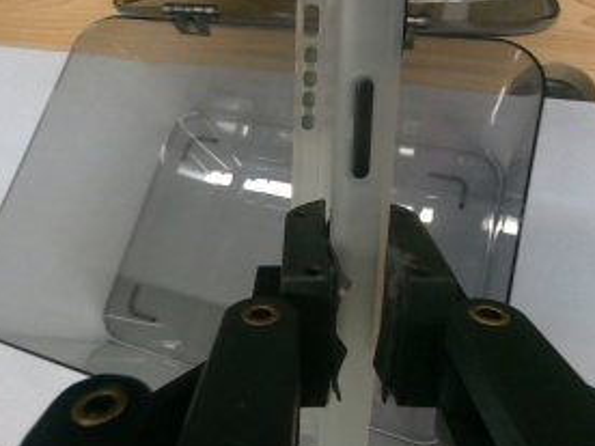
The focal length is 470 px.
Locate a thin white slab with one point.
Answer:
[352,121]

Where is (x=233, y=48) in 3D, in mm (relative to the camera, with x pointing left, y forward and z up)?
(35, 257, 96)

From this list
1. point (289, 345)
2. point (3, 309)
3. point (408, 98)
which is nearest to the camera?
point (289, 345)

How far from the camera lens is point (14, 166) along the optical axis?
0.37 meters

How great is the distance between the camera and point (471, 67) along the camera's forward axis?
0.23 m

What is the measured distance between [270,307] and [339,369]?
0.02 meters

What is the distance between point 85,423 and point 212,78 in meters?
0.28

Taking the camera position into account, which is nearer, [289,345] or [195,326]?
[289,345]

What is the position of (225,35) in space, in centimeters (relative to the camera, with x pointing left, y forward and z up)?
(3.7, 24.1, 9.7)

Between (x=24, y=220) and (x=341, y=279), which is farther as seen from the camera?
(x=24, y=220)

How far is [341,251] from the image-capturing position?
85 mm

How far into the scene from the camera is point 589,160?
0.26 metres

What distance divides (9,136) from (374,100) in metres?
0.40

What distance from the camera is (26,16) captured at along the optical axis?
1.466ft

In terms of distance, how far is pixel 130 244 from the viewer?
319mm

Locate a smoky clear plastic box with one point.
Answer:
(61, 175)

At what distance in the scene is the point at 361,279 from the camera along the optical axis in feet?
0.28

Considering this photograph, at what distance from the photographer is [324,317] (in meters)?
0.08

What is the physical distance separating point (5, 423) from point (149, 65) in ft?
0.81
